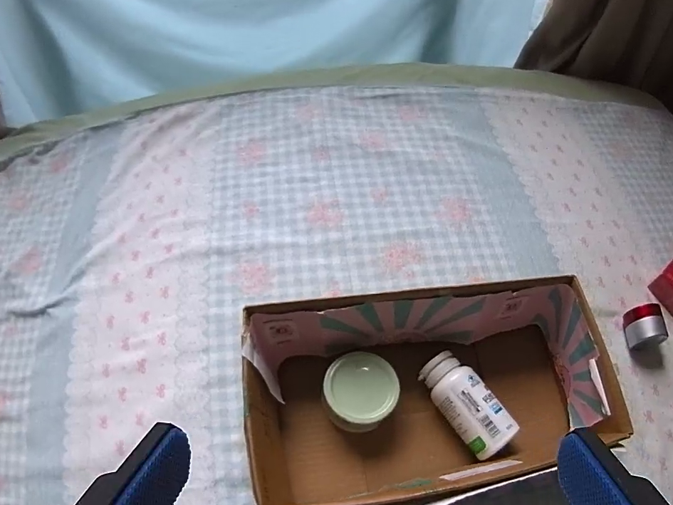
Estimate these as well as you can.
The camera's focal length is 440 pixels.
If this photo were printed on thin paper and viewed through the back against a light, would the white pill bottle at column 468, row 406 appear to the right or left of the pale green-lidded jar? left
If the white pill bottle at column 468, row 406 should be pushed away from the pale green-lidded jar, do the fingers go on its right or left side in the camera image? left
